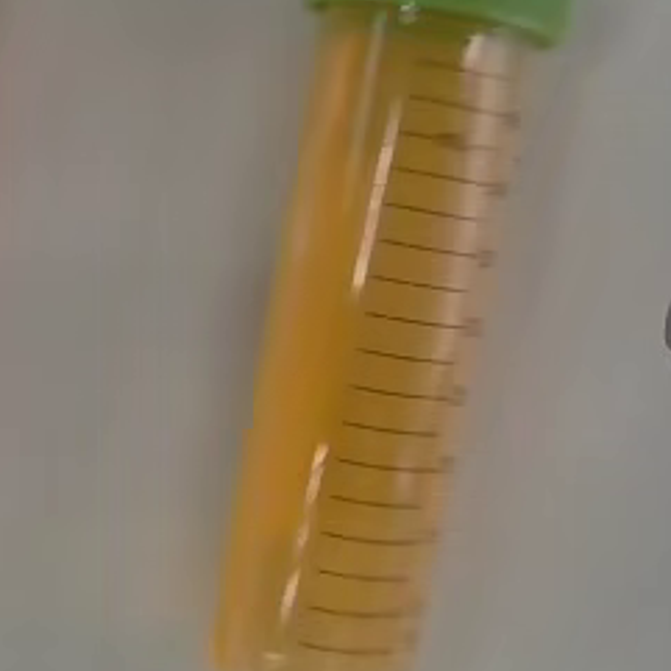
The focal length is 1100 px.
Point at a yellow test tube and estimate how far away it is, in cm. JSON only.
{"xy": [435, 4], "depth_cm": 14.1}
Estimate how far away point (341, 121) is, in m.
0.15
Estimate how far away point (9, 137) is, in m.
0.17
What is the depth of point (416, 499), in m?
0.15
